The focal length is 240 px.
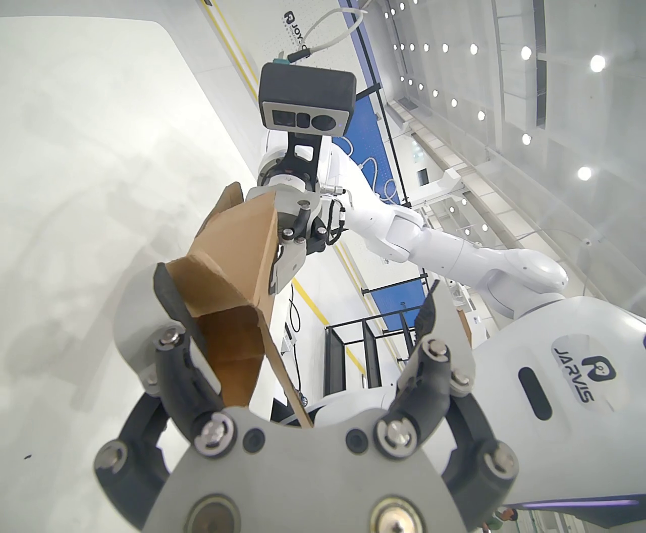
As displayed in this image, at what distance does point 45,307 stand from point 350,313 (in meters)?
3.22

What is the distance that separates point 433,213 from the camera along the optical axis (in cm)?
552.0

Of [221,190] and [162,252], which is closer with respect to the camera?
[162,252]

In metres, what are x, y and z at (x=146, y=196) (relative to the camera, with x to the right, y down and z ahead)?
(-0.213, -0.098, 0.309)

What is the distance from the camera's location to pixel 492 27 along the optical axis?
315.5cm

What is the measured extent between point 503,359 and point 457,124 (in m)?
6.44

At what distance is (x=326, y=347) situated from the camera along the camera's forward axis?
2.28 meters

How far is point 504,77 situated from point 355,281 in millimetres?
3957

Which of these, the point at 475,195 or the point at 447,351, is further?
the point at 475,195

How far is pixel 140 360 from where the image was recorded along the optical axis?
78mm

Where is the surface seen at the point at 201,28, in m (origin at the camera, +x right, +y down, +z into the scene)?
(-0.884, -2.001, 1.837)

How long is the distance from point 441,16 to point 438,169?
2798 millimetres

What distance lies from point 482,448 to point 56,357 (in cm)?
28.4

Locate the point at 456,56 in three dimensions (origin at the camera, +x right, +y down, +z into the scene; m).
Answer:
(2.722, -3.937, 4.110)

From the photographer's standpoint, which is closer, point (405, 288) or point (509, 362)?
point (509, 362)

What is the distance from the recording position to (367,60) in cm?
224.2

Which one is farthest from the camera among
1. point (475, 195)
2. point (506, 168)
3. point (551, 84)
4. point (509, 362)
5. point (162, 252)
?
point (475, 195)

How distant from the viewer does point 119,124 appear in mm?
295

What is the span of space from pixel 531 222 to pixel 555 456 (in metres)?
5.35

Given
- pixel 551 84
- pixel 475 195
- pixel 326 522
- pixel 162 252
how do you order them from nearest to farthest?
1. pixel 326 522
2. pixel 162 252
3. pixel 551 84
4. pixel 475 195

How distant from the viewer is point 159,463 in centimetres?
6.8

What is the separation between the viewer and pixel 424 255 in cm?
51.6

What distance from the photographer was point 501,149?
4171mm
